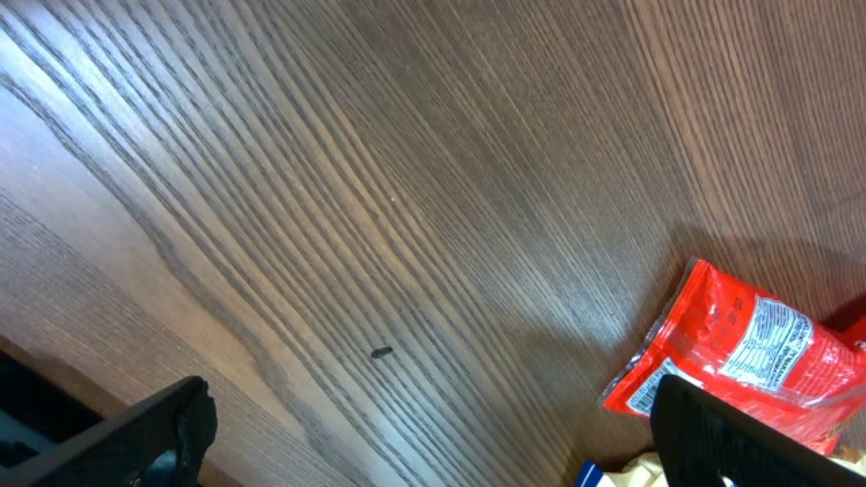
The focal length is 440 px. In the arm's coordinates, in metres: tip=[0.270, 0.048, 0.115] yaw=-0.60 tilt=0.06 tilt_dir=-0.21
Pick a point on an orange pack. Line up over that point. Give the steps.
Orange pack: at (732, 338)
Where the gripper would land: (418, 202)
Error right in the picture: about 0.171 m
Error up in the picture: about -0.075 m
Picture right, in the arm's axes = (cos(yaw), sin(yaw)) = (cos(-0.60), sin(-0.60)) = (0.825, -0.565)
Picture up, in the arm's axes = (-sin(yaw), cos(yaw)) = (0.565, 0.825)
Move = error right * picture right + error up * picture up = 0.171 * (0.825, -0.565) + (-0.075) * (0.565, 0.825) = (0.099, -0.158) m
New position = tip + move = (0.270, 0.048) + (0.099, -0.158) = (0.369, -0.110) m
Length of the move = sqrt(0.099^2 + (-0.158)^2) = 0.186 m
Lined up before the move (within 0.02 m)? 0.186 >= 0.02, so no
